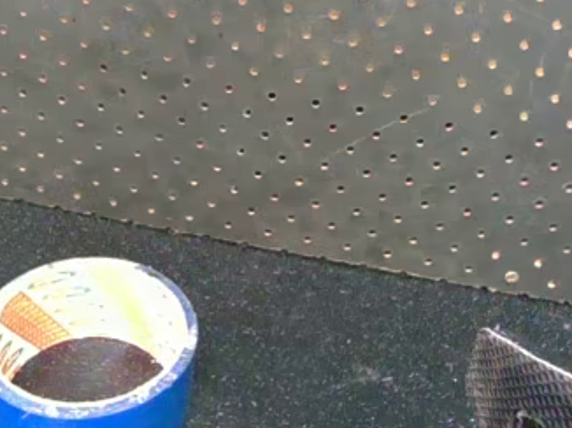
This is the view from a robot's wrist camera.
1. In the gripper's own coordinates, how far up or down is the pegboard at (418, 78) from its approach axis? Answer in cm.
3.6 cm down
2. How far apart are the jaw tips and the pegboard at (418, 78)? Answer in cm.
26.1 cm
